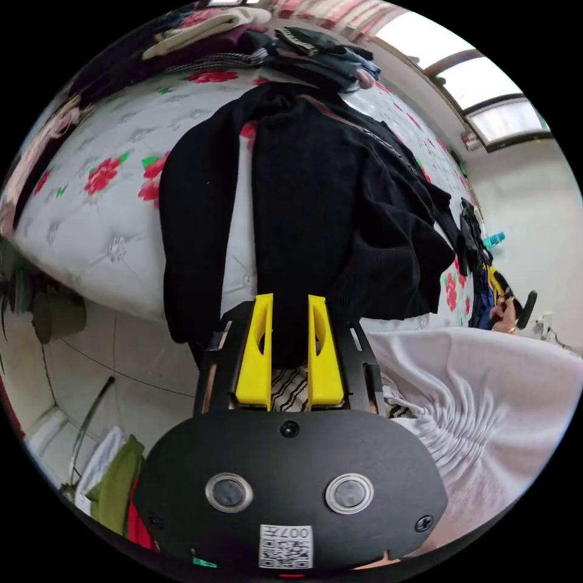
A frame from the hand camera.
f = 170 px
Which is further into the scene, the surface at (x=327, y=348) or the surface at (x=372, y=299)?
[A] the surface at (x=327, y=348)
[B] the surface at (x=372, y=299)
B
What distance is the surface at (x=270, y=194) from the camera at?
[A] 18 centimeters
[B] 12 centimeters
A
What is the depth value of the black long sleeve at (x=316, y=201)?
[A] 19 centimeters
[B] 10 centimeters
A
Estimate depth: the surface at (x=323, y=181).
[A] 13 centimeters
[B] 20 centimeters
B
